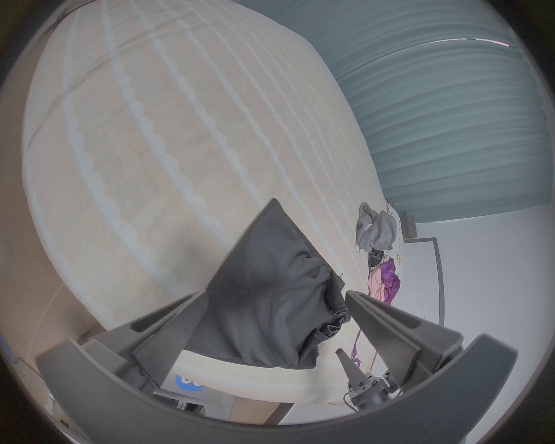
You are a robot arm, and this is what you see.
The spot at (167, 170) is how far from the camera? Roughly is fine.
The depth is 0.13 metres.
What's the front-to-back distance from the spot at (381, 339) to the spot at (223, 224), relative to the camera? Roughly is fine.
0.12 metres, approximately.
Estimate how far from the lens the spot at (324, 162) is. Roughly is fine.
Roughly 0.37 metres from the viewpoint.
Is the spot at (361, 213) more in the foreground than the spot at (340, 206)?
no
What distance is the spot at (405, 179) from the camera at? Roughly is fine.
The depth is 1.19 metres.
